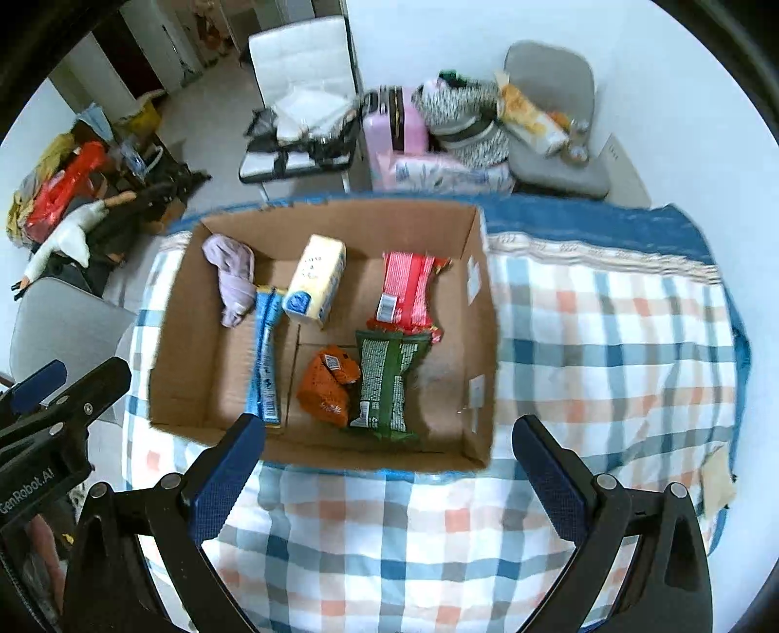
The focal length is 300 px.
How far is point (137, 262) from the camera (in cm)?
131.3
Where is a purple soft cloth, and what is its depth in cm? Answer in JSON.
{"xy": [233, 258], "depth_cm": 31.4}
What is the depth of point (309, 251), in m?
0.308
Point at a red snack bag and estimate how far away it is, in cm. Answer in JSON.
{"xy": [401, 310], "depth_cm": 31.4}
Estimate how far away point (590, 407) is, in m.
0.294
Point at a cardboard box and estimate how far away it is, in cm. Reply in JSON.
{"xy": [198, 385], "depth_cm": 31.0}
